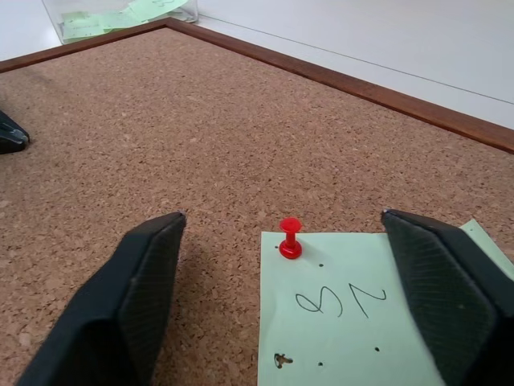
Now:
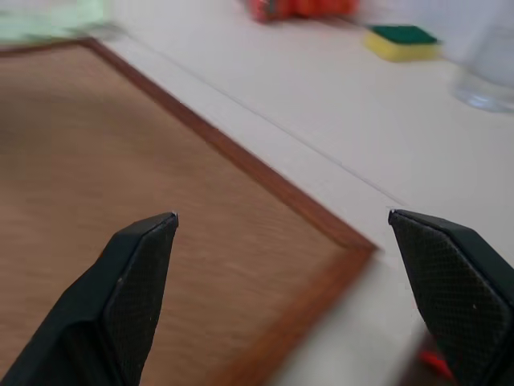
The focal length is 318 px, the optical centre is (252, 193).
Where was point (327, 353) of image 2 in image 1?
out of view
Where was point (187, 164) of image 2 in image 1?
[360, 128]
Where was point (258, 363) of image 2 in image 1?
out of view
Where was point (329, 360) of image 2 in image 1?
out of view
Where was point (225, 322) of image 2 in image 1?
out of view
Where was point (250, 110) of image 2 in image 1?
[387, 68]
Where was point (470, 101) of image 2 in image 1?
out of view
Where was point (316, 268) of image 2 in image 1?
out of view
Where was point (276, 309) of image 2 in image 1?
out of view
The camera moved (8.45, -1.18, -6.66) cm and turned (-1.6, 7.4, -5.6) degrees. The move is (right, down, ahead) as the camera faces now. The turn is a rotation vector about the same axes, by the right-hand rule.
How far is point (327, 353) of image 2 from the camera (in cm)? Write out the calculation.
Match in image 1: out of view, so can't triangulate
Depth: about 16.0 cm
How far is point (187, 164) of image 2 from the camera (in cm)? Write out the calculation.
Match in image 1: (360, 128)
Lens distortion: small
Without the rotation = (360, 128) rotated by (1.6, -7.4, 5.6) degrees = (322, 130)
Disparity in x = 322 - 187 = 135 px
Pixels from centre = 322 - 252 = 70 px
Depth = (focal length * move right - pixels from centre * move ahead) / disparity = (318 * 8.45 - 70 * (-6.66)) / 135 = (2687.1 - (-466.2)) / 135 = 3153.3 / 135 = 23.4 cm
